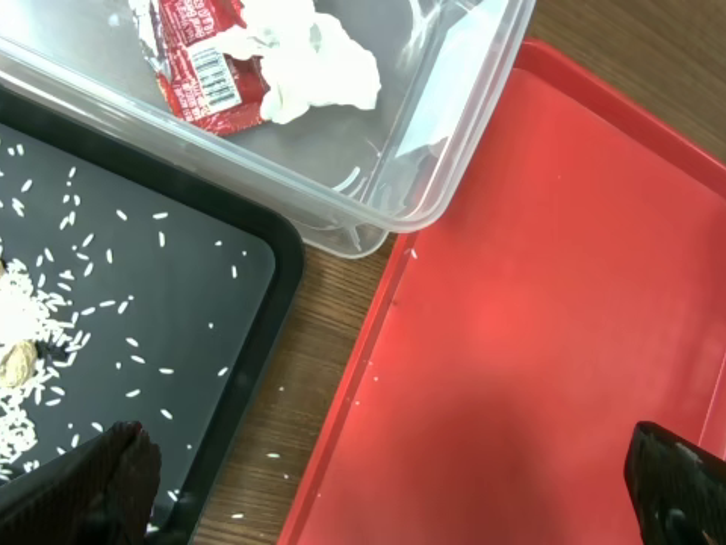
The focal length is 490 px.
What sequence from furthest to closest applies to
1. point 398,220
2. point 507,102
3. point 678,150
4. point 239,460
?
point 678,150 → point 507,102 → point 239,460 → point 398,220

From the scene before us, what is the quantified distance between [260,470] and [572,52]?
33.2cm

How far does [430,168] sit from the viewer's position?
0.643 ft

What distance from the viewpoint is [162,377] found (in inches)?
10.00

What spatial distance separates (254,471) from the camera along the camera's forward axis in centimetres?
26.8

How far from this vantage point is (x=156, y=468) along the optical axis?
9.9 centimetres

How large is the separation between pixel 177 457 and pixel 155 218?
0.122 metres

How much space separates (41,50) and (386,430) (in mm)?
263

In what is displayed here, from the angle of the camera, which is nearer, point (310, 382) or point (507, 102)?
point (310, 382)

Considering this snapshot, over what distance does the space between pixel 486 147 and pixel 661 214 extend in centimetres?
15.0

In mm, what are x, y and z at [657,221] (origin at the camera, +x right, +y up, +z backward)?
(214, 37, -343)

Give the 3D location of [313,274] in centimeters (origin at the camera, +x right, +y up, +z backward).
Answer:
(-2.7, -0.1, -27.8)

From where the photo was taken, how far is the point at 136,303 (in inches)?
9.90

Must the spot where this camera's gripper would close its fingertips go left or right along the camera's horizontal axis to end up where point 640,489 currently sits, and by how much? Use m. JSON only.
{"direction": "right", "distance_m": 0.046}

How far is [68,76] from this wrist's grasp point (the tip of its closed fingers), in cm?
14.8

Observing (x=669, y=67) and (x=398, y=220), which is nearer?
(x=398, y=220)

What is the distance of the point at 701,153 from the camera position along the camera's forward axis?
0.336 meters

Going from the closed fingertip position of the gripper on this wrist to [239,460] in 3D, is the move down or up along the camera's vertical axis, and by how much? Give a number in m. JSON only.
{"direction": "down", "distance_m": 0.067}

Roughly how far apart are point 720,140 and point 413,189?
0.314 metres

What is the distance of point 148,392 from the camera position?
9.93 inches

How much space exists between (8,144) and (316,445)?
213mm

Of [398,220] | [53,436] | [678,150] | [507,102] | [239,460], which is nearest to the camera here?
[398,220]

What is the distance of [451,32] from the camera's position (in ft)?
0.860

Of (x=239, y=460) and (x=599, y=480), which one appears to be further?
(x=599, y=480)

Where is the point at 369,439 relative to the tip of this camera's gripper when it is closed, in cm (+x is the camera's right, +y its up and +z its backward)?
(-0.1, -6.3, -18.9)

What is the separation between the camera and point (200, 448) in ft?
0.847

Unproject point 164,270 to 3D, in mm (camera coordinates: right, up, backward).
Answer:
(-100, 1, -255)
